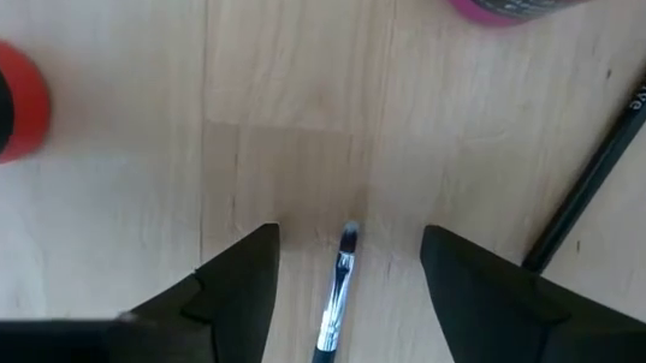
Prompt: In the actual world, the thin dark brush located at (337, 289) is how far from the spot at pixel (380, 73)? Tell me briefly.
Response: approx 2.4 in

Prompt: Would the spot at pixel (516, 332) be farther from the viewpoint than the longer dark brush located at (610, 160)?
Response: nope

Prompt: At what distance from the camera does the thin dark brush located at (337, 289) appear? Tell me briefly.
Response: 4.4 in.

